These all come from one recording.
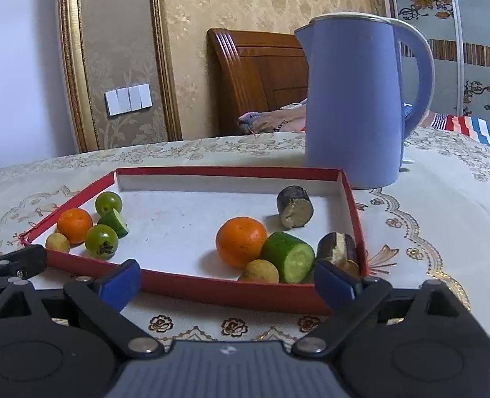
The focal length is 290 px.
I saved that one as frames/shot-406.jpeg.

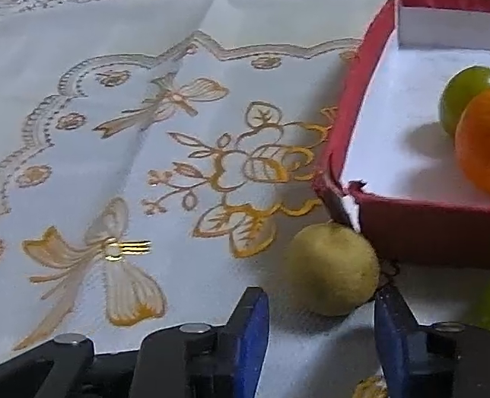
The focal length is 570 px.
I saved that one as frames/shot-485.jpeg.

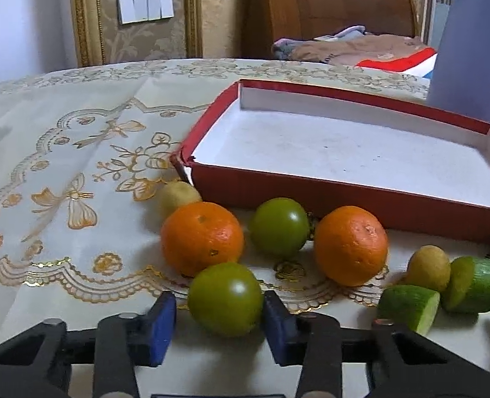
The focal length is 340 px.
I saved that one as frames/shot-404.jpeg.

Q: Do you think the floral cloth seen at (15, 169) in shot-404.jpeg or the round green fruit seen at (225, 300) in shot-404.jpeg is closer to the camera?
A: round green fruit
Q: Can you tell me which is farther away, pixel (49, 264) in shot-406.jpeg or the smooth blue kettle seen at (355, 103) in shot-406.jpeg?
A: smooth blue kettle seen at (355, 103) in shot-406.jpeg
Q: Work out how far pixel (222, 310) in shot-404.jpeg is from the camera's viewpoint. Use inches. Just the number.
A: 5.2
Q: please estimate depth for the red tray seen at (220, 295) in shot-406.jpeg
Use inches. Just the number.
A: 7.5
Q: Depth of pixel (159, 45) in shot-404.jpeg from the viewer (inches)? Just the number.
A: 36.3
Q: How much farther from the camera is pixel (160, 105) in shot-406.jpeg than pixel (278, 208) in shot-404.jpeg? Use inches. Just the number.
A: 33.3
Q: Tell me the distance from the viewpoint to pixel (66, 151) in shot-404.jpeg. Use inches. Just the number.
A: 11.7
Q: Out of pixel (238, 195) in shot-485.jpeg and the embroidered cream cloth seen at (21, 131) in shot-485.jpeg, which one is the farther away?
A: embroidered cream cloth seen at (21, 131) in shot-485.jpeg
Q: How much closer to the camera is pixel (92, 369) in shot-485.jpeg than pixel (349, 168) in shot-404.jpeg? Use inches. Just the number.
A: 7.4
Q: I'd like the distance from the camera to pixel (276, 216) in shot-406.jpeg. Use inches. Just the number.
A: 12.1
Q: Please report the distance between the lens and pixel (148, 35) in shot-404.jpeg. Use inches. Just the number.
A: 34.5
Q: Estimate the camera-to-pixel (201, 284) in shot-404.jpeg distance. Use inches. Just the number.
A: 5.4
